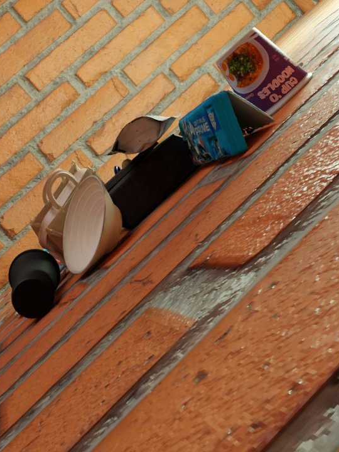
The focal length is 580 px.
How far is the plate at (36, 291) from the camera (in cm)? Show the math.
Opposite edges: (36, 270), (36, 318)
Actual span: about 10.9 cm
Span in pixels = 318 - 270 = 48 px
Distance = focal length * actual span / span in pixels = 580 * 10.9 / 48 = 131.7 cm
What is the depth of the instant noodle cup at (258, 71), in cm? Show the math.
Opposite edges: (230, 48), (290, 98)
Actual span: about 13.0 cm
Span in pixels = sqrt((290 - 230)^2 + (98 - 48)^2) = 78 px
Distance = focal length * actual span / span in pixels = 580 * 13.0 / 78 = 96.7 cm
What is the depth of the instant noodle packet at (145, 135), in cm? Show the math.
Opposite edges: (107, 154), (176, 117)
Actual span: about 15.4 cm
Span in pixels = sqrt((176 - 107)^2 + (154 - 117)^2) = 78 px
Distance = focal length * actual span / span in pixels = 580 * 15.4 / 78 = 114.5 cm
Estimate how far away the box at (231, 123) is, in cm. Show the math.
Opposite edges: (193, 163), (262, 110)
Actual span: about 13.8 cm
Span in pixels = sqrt((262 - 193)^2 + (163 - 110)^2) = 87 px
Distance = focal length * actual span / span in pixels = 580 * 13.8 / 87 = 92.0 cm
